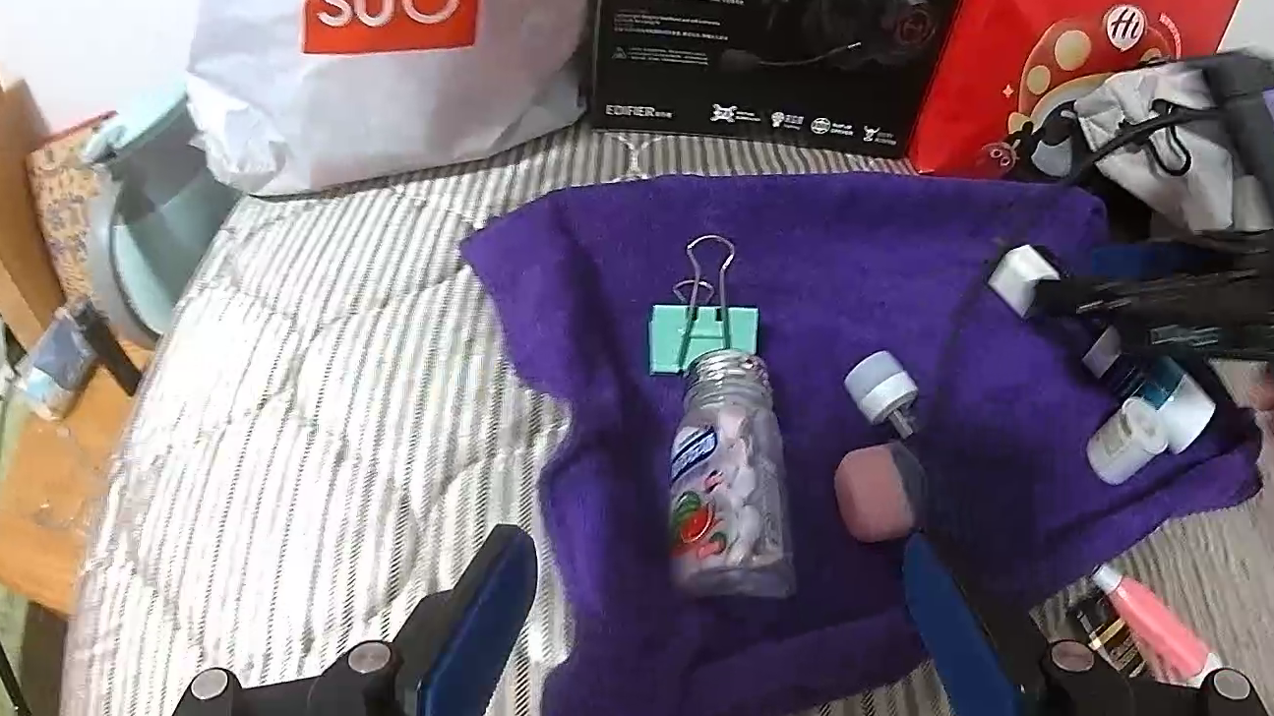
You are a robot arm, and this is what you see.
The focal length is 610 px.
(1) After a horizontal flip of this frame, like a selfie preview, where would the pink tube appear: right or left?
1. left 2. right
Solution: 1. left
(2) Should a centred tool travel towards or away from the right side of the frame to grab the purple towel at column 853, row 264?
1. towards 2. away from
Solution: 1. towards
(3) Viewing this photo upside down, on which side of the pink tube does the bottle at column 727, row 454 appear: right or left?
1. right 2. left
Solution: 1. right
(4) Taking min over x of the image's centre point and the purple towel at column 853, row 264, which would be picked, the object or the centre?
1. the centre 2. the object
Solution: 1. the centre
